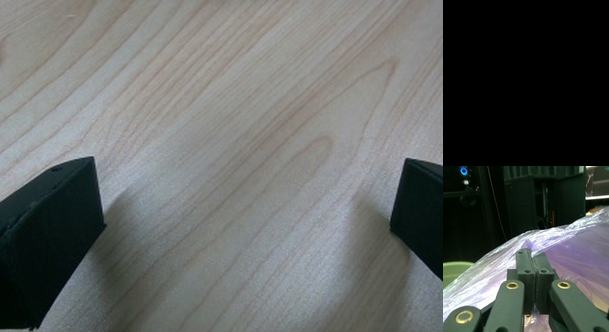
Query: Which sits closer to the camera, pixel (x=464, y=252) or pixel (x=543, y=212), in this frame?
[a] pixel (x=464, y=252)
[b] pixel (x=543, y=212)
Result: [a]
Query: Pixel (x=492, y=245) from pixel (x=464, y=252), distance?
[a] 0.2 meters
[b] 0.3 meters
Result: [b]
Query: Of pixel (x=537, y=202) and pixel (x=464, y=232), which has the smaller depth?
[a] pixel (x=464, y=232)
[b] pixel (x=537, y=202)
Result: [a]
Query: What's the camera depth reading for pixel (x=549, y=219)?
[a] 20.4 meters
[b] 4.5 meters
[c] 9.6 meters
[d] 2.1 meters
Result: [d]
